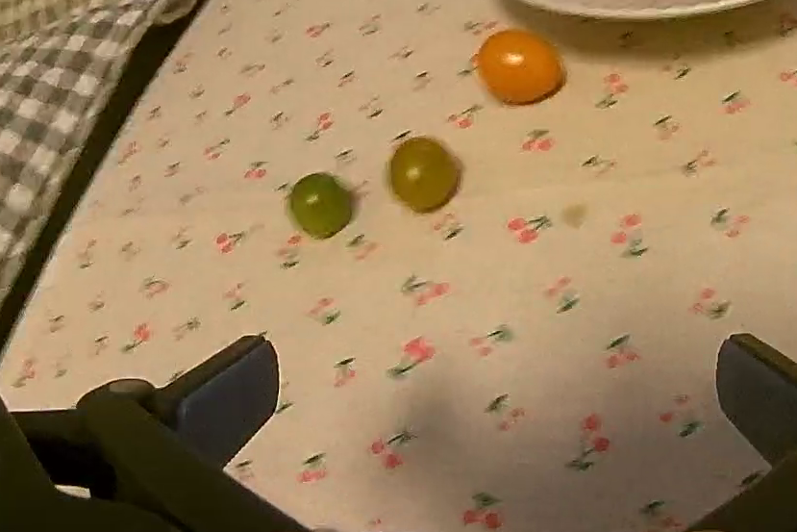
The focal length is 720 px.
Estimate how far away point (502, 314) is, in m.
0.254
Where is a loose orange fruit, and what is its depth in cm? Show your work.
Pixel: (518, 65)
Edges: (483, 84), (556, 48)
Apparent size = √((556 − 483)² + (84 − 48)²) = 81 px
Actual size ≈ 3.5 cm
Distance from the camera = focal length × actual size ÷ apparent size = 720 × 3.5 ÷ 81 = 31.1 cm
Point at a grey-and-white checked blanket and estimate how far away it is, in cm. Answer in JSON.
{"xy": [21, 61], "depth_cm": 42.7}
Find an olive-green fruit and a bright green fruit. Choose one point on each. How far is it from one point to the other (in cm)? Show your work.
Olive-green fruit: at (422, 172), depth ≈ 28.6 cm
Bright green fruit: at (320, 204), depth ≈ 29.6 cm
Difference in the image plane ≈ 4.7 cm
Depth difference = 29.6 − 28.6 = 1.0 cm
Distance = √(difference in the image plane² + depth difference²) = √(4.7² + 1.0²) = 4.8 cm
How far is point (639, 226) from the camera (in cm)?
25.9
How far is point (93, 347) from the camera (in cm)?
31.0
